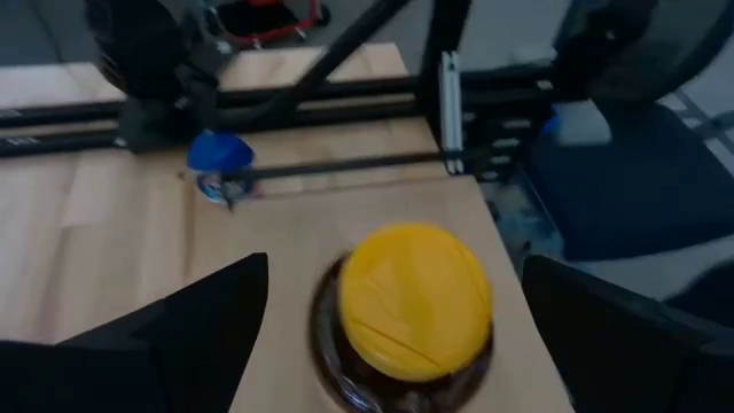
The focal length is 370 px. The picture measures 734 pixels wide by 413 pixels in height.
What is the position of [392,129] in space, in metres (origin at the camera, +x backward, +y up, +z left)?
(-0.552, 0.120, -0.034)

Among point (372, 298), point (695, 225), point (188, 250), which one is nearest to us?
point (372, 298)

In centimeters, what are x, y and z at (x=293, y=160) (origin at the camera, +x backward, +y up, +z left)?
(-50.7, 6.8, 10.4)

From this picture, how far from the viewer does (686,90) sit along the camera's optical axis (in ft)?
3.672

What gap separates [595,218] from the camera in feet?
2.738

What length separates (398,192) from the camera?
0.301m

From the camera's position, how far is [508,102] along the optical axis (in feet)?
1.910

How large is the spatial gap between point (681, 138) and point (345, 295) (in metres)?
1.275

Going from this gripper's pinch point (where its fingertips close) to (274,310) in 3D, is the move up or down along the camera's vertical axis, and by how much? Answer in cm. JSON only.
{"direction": "down", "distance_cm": 4.7}

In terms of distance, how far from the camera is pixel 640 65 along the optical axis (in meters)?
0.983

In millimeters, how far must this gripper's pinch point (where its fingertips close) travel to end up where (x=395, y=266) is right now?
9

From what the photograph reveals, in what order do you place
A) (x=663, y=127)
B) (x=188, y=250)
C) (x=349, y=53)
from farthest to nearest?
(x=663, y=127) > (x=349, y=53) > (x=188, y=250)

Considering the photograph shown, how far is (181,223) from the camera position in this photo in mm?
443

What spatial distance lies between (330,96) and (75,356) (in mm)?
560

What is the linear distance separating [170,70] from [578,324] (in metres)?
0.498

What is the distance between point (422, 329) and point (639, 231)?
3.036 ft

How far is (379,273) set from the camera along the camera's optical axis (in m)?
0.117

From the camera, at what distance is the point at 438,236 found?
0.126 meters

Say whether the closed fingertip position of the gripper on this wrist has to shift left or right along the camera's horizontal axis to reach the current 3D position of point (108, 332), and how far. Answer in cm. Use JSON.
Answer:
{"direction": "left", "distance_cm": 5.4}

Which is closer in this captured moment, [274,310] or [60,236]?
[274,310]

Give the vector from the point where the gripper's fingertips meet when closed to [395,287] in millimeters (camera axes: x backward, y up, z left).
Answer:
(-5, -5, 2)

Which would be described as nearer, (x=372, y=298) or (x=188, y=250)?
(x=372, y=298)

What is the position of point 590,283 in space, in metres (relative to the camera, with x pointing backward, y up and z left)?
(-0.084, -0.017, -0.050)

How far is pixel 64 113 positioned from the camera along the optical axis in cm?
51.4

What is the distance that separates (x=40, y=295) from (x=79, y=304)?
0.145 ft

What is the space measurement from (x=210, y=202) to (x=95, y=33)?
206 mm

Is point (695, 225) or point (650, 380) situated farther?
point (695, 225)
